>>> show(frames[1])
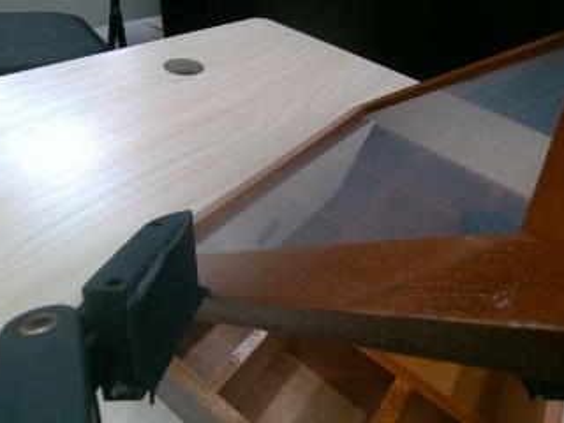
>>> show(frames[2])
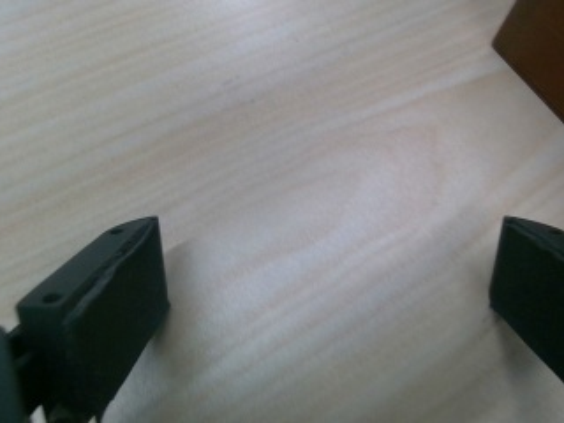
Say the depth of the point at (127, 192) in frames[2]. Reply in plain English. Around 11.6 cm.
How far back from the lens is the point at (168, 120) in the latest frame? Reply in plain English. Somewhere near 12.5 cm.
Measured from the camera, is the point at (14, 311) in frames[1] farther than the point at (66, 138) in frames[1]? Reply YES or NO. NO
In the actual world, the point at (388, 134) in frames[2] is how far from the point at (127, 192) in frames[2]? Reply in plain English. roughly 8.3 cm
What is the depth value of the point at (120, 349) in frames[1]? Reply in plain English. 6.9 cm, roughly.
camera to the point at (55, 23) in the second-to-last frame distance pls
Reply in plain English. Close to 109.3 cm.
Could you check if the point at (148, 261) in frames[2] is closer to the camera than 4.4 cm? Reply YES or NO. NO
